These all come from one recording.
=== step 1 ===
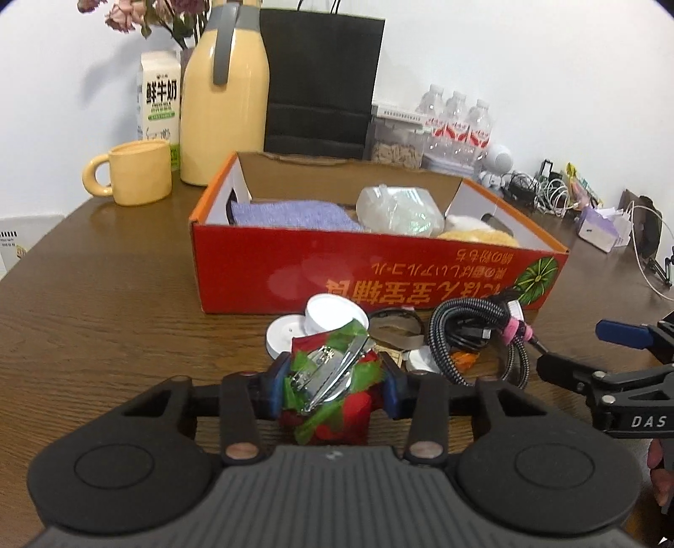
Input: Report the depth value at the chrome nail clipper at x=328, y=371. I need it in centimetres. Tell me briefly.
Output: Somewhere near 12.5 cm.
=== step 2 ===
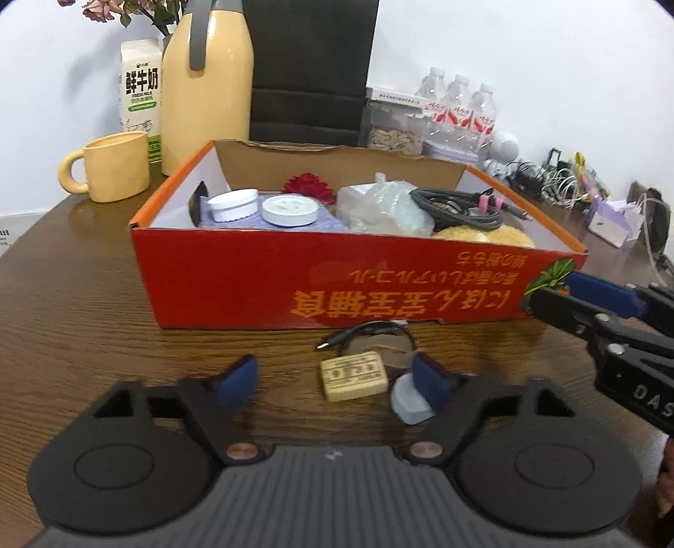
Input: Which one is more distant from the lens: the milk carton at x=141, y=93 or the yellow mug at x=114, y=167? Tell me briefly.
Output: Looks like the milk carton.
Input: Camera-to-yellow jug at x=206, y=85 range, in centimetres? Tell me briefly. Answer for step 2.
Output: About 32.6 cm from the camera.
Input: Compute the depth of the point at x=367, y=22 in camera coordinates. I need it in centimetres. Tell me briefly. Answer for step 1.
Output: 42.6 cm.
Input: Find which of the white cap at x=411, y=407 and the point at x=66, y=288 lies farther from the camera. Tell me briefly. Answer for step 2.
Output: The point at x=66, y=288 lies farther out.
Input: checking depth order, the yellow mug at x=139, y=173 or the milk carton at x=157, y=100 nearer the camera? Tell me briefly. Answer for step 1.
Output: the yellow mug
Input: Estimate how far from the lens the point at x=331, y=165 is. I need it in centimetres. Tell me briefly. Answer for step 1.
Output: It's roughly 38.5 cm from the lens.
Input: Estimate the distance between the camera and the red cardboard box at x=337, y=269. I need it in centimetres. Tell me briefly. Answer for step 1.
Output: Its depth is about 20.7 cm.
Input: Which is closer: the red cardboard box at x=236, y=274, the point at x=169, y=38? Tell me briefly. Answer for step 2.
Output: The red cardboard box at x=236, y=274 is the nearer one.
